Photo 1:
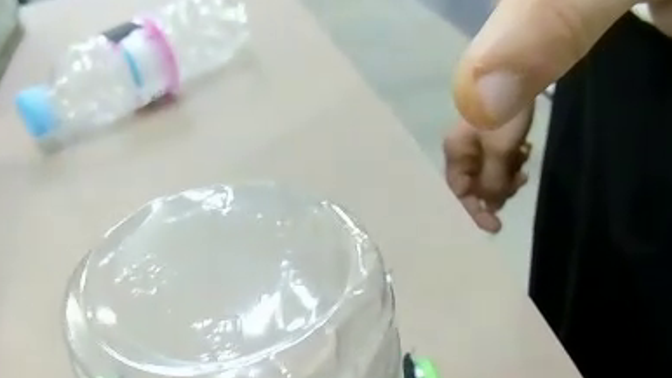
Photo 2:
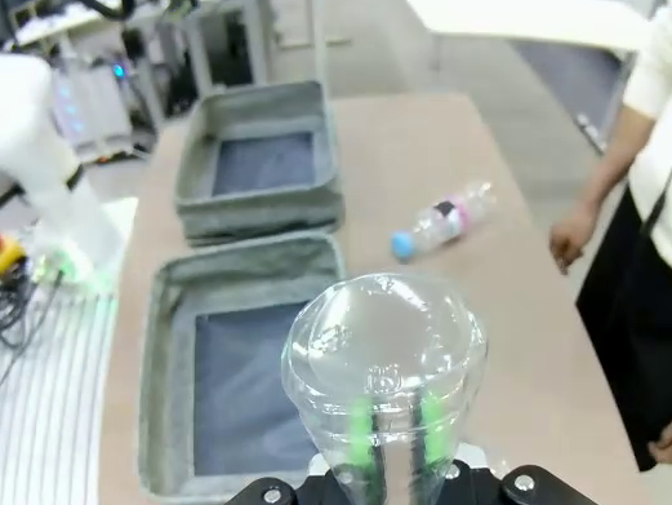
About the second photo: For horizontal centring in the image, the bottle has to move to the left.
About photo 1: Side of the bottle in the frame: left.
